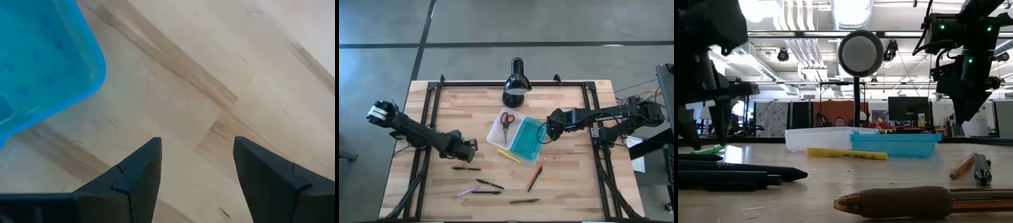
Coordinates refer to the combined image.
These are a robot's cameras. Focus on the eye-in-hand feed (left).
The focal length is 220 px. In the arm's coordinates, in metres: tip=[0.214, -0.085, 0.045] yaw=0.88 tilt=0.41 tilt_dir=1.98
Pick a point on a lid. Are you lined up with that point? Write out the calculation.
Lid: pixel (23, 65)
Spot straight below the gripper: (181, 137)
Gap right in the picture ≈ -0.107 m
Gap up in the picture ≈ 0.049 m
Picture right, in the arm's axes = (cos(yaw), sin(yaw)) = (cos(0.88), sin(0.88)) = (0.637, 0.771)
Picture up, in the arm's axes = (-sin(yaw), cos(yaw)) = (-0.771, 0.637)
Move = gap right * picture right + gap up * picture up = -0.107 * (0.637, 0.771) + 0.049 * (-0.771, 0.637) = (-0.106, -0.051) m
Goal = tip + move = (0.214, -0.085) + (-0.106, -0.051) = (0.108, -0.136) m
Distance to move = sqrt((-0.106)^2 + (-0.051)^2) = 0.118 m
Lined up (within 0.02 m)? 0.118 >= 0.02, so no
